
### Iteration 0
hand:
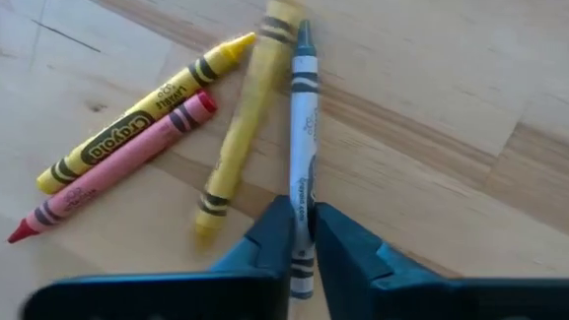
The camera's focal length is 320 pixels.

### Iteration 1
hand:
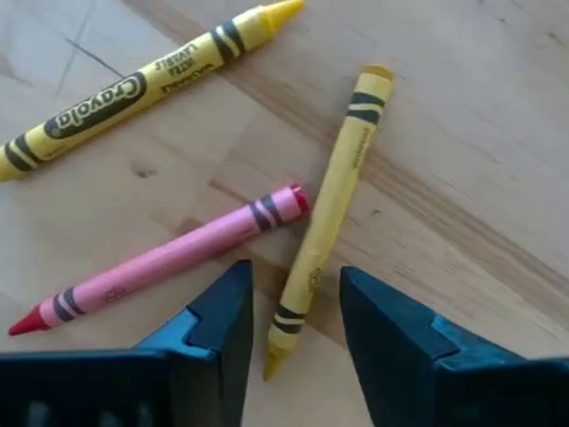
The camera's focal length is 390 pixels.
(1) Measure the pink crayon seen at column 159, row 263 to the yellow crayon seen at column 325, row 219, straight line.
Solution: Just about 4.6 cm.

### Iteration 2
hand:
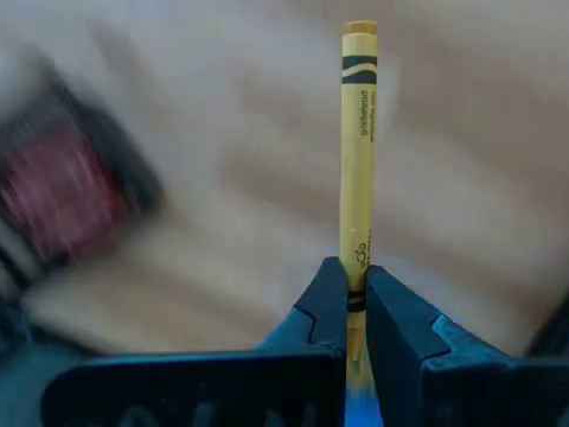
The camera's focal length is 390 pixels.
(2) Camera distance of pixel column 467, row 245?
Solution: It's 29.9 cm away.

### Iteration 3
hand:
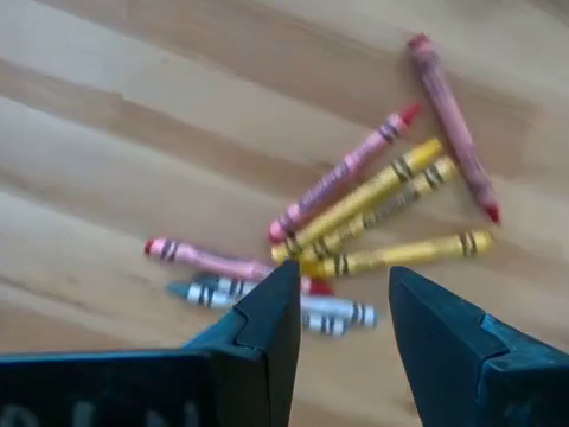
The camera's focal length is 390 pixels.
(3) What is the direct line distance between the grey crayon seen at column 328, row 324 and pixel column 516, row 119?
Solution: Best guess: 13.2 cm.

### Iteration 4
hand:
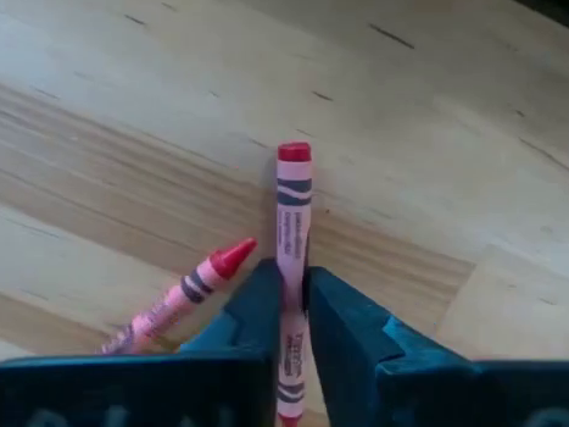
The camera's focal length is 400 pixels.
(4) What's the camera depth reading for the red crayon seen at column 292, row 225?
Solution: 10.1 cm from the camera.
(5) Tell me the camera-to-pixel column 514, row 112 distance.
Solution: Its depth is about 10.2 cm.
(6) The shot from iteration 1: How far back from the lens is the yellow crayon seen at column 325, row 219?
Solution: 10.4 cm, roughly.
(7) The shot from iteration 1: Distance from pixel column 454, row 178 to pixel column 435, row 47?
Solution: Looks like 3.5 cm.
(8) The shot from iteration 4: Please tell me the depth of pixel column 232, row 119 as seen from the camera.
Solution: Roughly 9.9 cm.
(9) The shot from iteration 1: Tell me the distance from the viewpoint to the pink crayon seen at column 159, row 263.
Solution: I'd say 10.2 cm.
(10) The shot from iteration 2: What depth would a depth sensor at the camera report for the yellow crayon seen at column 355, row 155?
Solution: The depth is 9.2 cm.
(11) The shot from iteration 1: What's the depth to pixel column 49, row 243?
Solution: Maybe 10.3 cm.
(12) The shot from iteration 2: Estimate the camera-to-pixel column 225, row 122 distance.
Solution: 29.8 cm or so.
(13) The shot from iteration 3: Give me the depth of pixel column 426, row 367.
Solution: The camera is 7.9 cm from pixel column 426, row 367.
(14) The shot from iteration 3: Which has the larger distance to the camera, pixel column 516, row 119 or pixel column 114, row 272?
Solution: Pixel column 114, row 272, I'd say.
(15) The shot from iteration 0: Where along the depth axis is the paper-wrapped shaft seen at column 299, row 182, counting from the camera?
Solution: About 9.8 cm from the camera.
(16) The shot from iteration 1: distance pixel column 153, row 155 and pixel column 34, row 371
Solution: Looks like 7.4 cm.
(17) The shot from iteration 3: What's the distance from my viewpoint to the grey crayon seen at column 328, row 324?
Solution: Close to 19.3 cm.
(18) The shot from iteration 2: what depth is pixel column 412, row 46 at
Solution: I'd estimate 26.4 cm.
